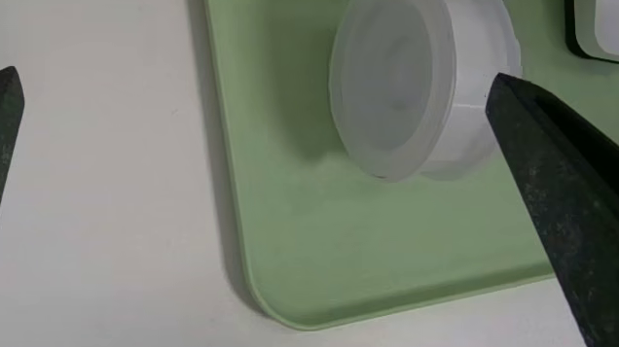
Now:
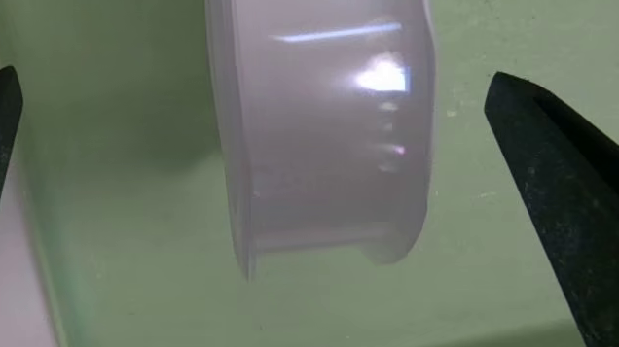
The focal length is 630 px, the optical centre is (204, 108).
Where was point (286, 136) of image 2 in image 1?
[464, 76]
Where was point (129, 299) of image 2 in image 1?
[279, 240]
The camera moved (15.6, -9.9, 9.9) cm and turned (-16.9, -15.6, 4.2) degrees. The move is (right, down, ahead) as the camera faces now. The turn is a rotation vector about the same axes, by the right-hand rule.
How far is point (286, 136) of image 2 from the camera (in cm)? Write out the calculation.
In image 1: (464, 76)
Lens distortion: small
Without the rotation = (464, 76) rotated by (16.9, 15.6, -4.2) degrees = (717, -177)
Parallax in x = 717 − 286 = 431 px
Pixels from centre = 717 − 204 = 513 px
Depth = (focal length × move right − pixels from centre × move ahead) ÷ parallax = (630 × 15.6 − 513 × 9.9) ÷ 431 = (9828 − 5078.7) ÷ 431 = 4749.3 ÷ 431 = 11.0 cm
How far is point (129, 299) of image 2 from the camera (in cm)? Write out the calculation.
In image 1: (279, 240)
Lens distortion: small
Without the rotation = (279, 240) rotated by (16.9, 15.6, -4.2) degrees = (465, 41)
Parallax in x = 465 − 129 = 336 px
Pixels from centre = 465 − 204 = 261 px
Depth = (focal length × move right − pixels from centre × move ahead) ÷ parallax = (630 × 15.6 − 261 × 9.9) ÷ 336 = (9828 − 2583.9) ÷ 336 = 7244.1 ÷ 336 = 21.6 cm
